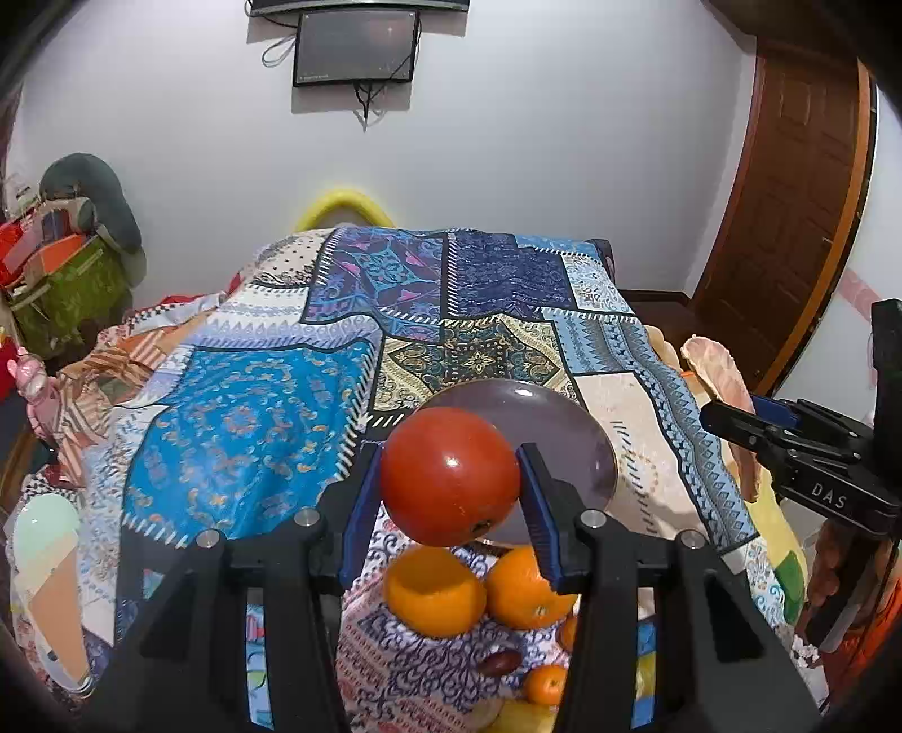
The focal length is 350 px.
Input: The round red tomato-like fruit at (449,474): how wide?
Output: about 43 mm
Input: What's the depth to the patchwork cloth at (345,327)?
Output: about 391 mm
Input: What distance is the round grey-purple ceramic plate at (527,413) from the camera at?
Output: about 342 mm
